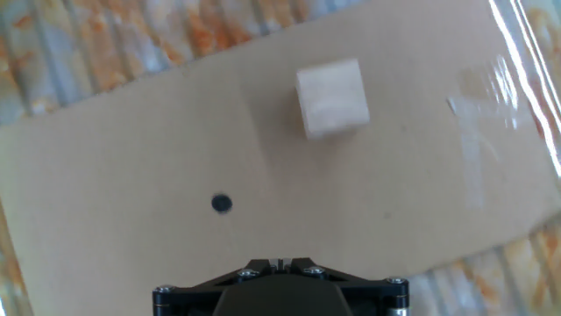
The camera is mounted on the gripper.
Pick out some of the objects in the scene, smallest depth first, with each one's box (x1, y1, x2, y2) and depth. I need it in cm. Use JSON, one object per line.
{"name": "white cube", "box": [296, 59, 370, 139], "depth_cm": 37.4}
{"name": "brown cardboard sheet", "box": [0, 0, 560, 316], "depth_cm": 43.4}
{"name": "clear plastic tape", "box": [410, 0, 561, 316], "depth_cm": 43.6}
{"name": "clear plastic tape", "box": [0, 0, 363, 125], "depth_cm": 44.9}

